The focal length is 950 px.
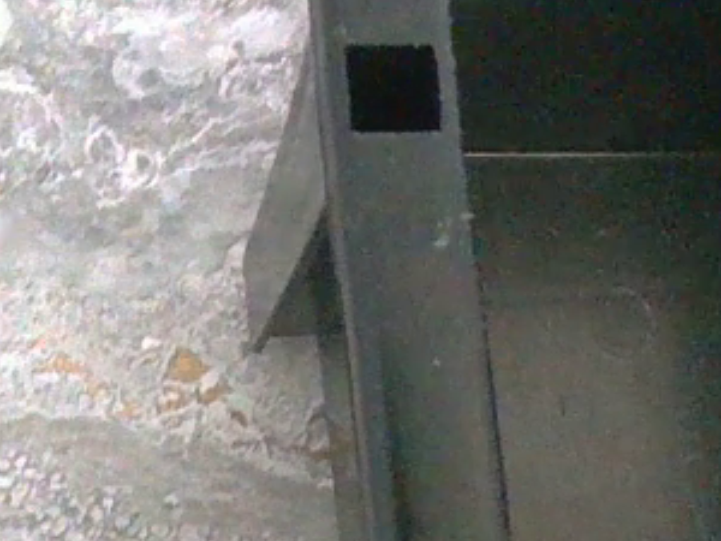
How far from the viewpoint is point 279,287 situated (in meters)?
0.122

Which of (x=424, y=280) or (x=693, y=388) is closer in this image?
(x=424, y=280)

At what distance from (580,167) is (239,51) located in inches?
2.33

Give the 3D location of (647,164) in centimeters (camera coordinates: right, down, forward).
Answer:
(5.0, -1.8, 16.4)

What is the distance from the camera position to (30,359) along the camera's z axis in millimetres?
139

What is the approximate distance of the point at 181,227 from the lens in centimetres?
14.7

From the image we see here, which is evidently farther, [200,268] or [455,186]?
[200,268]

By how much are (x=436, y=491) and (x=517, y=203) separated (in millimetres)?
106

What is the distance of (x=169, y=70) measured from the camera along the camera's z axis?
0.154m

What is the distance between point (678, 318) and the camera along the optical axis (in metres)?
0.157

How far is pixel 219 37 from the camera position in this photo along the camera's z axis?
156 millimetres

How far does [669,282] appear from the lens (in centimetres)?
15.8

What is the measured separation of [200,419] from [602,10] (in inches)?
3.13

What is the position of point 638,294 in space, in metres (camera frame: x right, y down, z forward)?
(0.047, 0.004, 0.157)

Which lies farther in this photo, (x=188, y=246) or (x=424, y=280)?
(x=188, y=246)

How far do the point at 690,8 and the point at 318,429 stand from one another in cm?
7.9

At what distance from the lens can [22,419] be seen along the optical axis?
0.136m

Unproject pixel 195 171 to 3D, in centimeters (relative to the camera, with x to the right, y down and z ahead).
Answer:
(-2.5, -1.5, 15.0)

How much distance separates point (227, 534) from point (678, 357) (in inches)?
3.12

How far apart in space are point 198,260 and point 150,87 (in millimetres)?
28

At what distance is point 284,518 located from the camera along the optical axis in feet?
0.455
